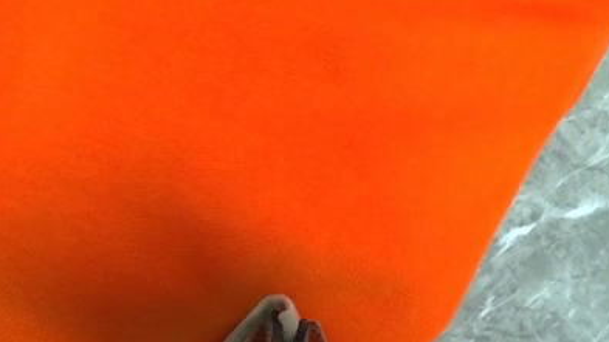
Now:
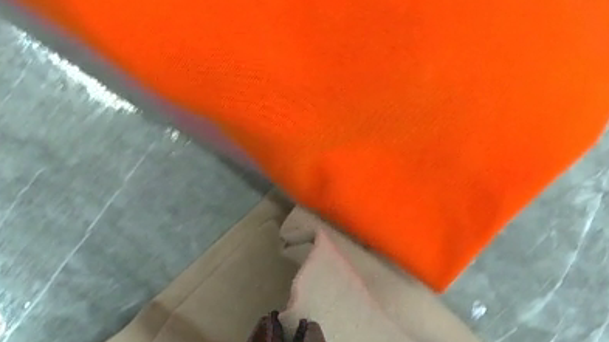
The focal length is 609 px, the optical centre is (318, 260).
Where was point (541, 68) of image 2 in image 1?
[379, 264]
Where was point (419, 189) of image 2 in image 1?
out of view
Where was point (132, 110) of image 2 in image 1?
out of view
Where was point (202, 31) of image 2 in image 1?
out of view
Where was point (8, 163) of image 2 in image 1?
out of view
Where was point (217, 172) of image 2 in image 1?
out of view
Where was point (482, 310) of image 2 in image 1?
out of view
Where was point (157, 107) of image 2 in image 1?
out of view
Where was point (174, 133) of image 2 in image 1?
out of view
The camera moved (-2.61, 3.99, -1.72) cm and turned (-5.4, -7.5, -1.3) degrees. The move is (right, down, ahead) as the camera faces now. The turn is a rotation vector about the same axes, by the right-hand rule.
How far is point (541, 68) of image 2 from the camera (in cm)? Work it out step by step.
In image 1: (379, 264)
Lens distortion: small
Without the rotation = (379, 264) rotated by (5.4, 7.5, 1.3) degrees = (462, 208)
Shift in y = 208 − 68 = 140 px
Pixels from centre = 208 − 260 = -52 px
Depth = (focal length × move down − pixels from centre × move ahead) / shift = (609 × 3.99 − (-52) × (-1.72)) / 140 = (2429.91 − 89.44) / 140 = 2340.47 / 140 = 16.7 cm
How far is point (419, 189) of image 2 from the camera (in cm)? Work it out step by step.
In image 1: out of view, so can't triangulate
Estimated depth ≈ 17.5 cm
